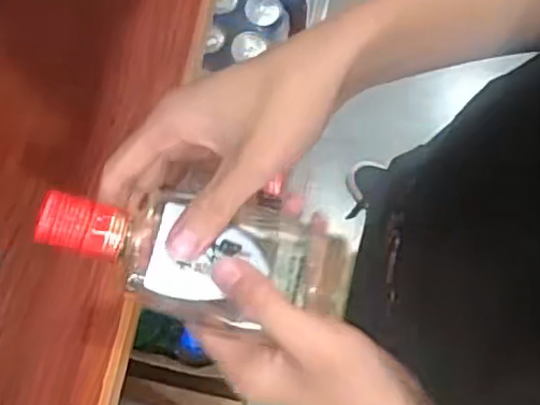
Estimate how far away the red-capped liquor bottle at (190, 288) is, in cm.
34.3
